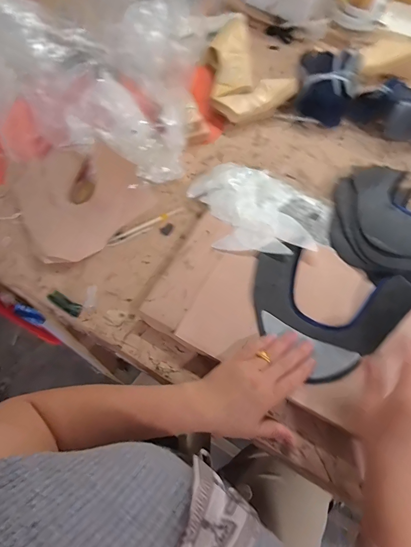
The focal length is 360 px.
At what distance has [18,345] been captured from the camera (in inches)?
47.18

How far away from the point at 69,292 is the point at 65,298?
10mm

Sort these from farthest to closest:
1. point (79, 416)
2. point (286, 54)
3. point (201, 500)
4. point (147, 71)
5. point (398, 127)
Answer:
point (286, 54), point (398, 127), point (147, 71), point (79, 416), point (201, 500)

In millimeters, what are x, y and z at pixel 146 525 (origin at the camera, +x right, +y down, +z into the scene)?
(-41, 176, 249)

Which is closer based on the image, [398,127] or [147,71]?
[147,71]

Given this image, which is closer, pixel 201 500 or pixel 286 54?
pixel 201 500

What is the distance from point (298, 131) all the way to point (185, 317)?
0.401 metres

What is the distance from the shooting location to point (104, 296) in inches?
19.76

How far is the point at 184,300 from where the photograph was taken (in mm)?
478

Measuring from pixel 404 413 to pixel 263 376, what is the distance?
0.465ft

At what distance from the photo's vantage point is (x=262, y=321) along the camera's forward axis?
46.0cm

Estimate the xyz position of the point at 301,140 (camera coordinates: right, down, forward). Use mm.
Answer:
(168, -233, 628)

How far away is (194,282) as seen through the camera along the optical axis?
489mm

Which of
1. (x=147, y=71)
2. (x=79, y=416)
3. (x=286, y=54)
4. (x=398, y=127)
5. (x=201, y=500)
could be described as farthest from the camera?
(x=286, y=54)

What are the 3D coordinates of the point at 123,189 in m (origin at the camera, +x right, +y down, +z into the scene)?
(-0.127, -0.130, 0.552)

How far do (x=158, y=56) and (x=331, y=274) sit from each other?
410mm

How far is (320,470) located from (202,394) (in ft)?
0.533

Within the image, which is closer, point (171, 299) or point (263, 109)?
point (171, 299)

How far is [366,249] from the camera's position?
0.484 m

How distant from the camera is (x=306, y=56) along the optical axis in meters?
0.635

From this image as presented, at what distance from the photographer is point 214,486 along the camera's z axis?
1.009 ft

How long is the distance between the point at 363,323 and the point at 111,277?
1.129 feet

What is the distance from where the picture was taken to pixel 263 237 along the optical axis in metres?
0.519
